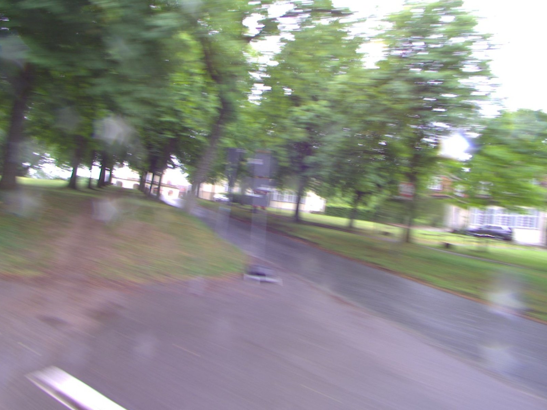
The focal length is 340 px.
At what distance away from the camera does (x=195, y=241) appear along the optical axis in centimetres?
876

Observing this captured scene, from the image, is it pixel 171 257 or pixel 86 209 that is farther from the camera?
pixel 86 209

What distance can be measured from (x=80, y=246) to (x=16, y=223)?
154 cm

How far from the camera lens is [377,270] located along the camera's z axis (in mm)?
12274

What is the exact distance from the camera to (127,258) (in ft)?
22.4

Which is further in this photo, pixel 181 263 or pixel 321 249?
pixel 321 249

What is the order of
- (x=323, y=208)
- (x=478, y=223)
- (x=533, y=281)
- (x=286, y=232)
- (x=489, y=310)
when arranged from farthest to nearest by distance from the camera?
(x=323, y=208), (x=478, y=223), (x=286, y=232), (x=533, y=281), (x=489, y=310)

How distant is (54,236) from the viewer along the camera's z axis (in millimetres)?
6839

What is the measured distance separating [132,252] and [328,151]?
15.7 m

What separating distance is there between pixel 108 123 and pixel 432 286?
44.2ft

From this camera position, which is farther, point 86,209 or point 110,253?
point 86,209

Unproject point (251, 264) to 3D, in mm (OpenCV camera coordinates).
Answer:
(-555, 1419, 8286)

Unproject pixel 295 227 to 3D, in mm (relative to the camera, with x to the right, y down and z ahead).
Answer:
(1381, 1401, 21743)

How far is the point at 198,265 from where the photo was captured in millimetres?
7670

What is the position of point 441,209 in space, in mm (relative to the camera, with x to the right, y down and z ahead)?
(21268, 568, 43727)

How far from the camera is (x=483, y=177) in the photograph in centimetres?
1935

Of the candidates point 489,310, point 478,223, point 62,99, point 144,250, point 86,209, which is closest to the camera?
point 144,250

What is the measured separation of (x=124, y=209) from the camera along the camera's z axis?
946 cm

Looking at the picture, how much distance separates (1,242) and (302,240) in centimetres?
1501

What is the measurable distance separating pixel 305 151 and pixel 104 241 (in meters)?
22.0

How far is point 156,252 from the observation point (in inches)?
295

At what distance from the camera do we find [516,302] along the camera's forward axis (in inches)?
353

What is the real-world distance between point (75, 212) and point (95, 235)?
4.57ft
